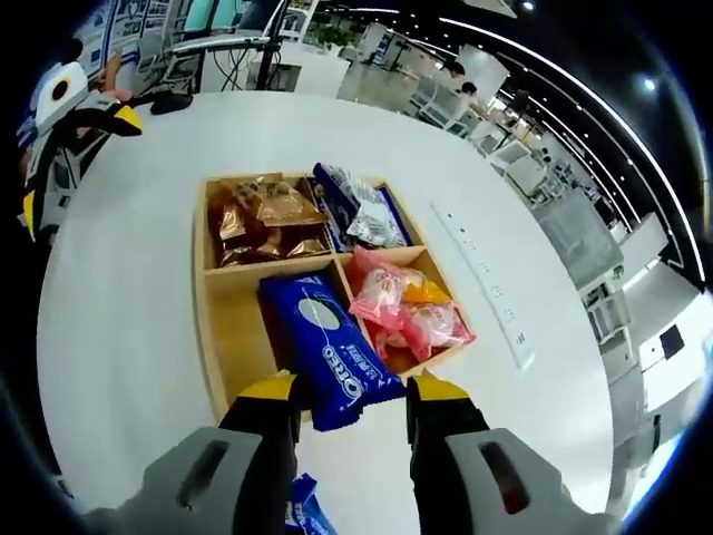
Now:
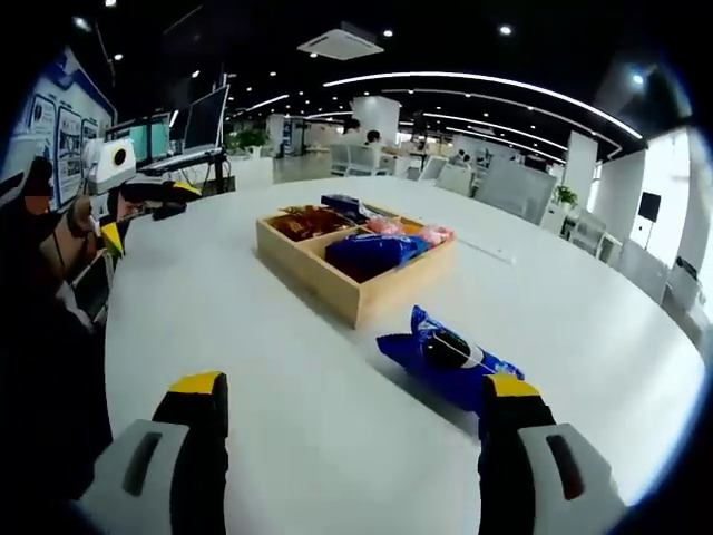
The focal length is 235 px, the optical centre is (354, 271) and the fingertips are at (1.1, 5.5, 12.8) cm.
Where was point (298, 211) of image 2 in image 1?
[245, 193]
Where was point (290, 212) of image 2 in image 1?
[238, 190]
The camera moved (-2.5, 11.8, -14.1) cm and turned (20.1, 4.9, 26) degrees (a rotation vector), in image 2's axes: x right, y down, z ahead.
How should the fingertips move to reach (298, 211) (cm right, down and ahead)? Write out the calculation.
Same point in image 1: (245, 193)
Lens distortion: noticeable, but triangulation still works here
With the camera's turn undone = (245, 193) rotated by (-20.1, -4.9, -26) degrees = (216, 335)
Parallax in y = 335 − 211 = 124 px
Pixels from centre = 335 − 271 = 64 px
Depth = (focal length × move down − pixels from centre × move ahead) ÷ parallax = (235 × 11.8 − 64 × (-14.1)) ÷ 124 = (2773 − (-902.4)) ÷ 124 = 3675.4 ÷ 124 = 29.6 cm
Right of the camera ≈ -7.4 cm
Down from the camera ≈ -8.0 cm
Offset = (right, down, depth) − fingertips = (-7.4, -8.0, 29.6) − (1.1, 5.5, 12.8) = (-8.5, -13.5, 16.8) cm
Between the fingers? no
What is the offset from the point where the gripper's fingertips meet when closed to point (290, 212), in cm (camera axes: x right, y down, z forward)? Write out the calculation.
Same point in image 1: (238, 190)
Lens distortion: noticeable, but triangulation still works here
With the camera's turn undone = (238, 190) rotated by (-20.1, -4.9, -26) degrees = (208, 336)
Parallax in y = 336 − 212 = 124 px
Pixels from centre = 336 − 271 = 65 px
Depth = (focal length × move down − pixels from centre × move ahead) ÷ parallax = (235 × 11.8 − 65 × (-14.1)) ÷ 124 = (2773 − (-916.5)) ÷ 124 = 3689.5 ÷ 124 = 29.8 cm
Right of the camera ≈ -8.5 cm
Down from the camera ≈ -7.9 cm
Offset = (right, down, depth) − fingertips = (-8.5, -7.9, 29.8) − (1.1, 5.5, 12.8) = (-9.6, -13.4, 17.0) cm
Between the fingers? no
